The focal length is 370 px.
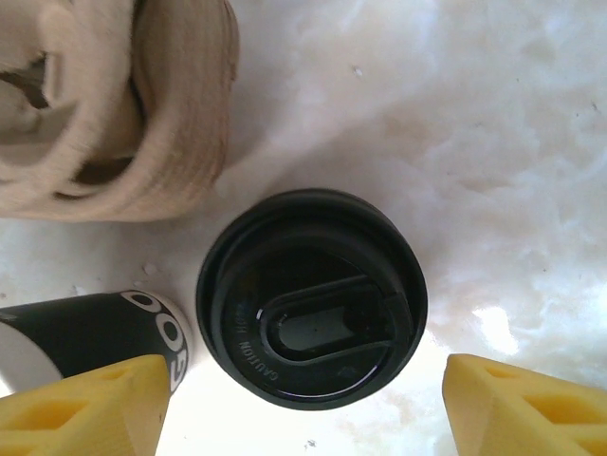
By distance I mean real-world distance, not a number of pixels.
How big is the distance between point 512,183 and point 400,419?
0.126 meters

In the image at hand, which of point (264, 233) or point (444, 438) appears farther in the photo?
point (444, 438)

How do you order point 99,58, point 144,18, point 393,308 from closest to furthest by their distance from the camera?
point 99,58, point 144,18, point 393,308

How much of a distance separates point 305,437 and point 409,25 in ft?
0.694

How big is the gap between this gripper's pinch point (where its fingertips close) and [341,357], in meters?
0.047

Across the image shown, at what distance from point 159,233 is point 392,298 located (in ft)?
0.441

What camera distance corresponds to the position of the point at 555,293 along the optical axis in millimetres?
169

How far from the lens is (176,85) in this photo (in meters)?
0.110

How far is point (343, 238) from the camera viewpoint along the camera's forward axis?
12.7 centimetres

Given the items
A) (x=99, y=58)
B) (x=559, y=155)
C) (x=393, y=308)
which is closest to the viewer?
(x=99, y=58)

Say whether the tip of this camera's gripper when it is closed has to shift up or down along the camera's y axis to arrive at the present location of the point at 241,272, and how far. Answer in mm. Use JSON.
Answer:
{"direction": "up", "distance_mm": 22}

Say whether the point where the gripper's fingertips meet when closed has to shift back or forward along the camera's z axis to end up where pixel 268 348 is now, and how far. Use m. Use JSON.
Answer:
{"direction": "forward", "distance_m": 0.041}

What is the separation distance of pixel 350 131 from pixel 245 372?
119 millimetres

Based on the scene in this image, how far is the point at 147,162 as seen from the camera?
4.31 inches

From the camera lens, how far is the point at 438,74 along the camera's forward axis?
0.569ft

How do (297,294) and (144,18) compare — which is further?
(297,294)

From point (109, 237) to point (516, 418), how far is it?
8.21 inches

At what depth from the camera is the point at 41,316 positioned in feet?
0.416

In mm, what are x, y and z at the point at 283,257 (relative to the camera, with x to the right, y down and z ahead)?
(-7, 9, 128)

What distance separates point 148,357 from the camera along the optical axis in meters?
0.086

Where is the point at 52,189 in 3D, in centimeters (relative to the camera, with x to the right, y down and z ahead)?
(-6.1, -1.0, 9.0)

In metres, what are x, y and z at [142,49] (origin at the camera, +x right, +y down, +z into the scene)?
(-0.046, -0.052, 0.105)

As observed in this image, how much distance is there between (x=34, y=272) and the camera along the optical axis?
0.220 metres

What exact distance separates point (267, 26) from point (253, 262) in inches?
5.05

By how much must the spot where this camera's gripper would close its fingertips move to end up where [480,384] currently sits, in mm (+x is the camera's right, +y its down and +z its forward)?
(35, -4, -18)

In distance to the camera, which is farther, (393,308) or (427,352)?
(427,352)

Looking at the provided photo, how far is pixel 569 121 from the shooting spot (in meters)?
0.165
